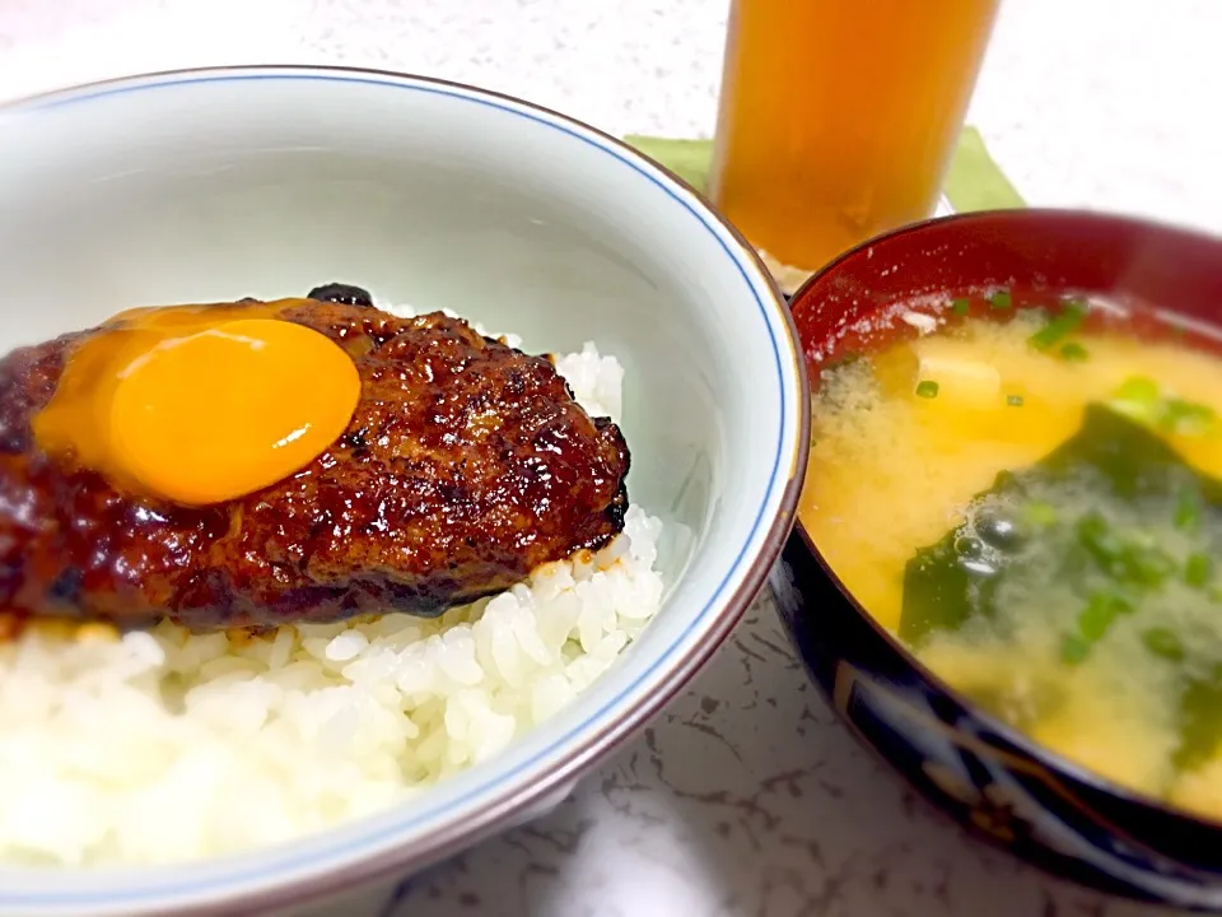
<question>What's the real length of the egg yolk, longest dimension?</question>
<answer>Judging from the image, the egg yolk is about 0.053 m long.</answer>
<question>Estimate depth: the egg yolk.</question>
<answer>The depth at the egg yolk is 0.241 m.</answer>
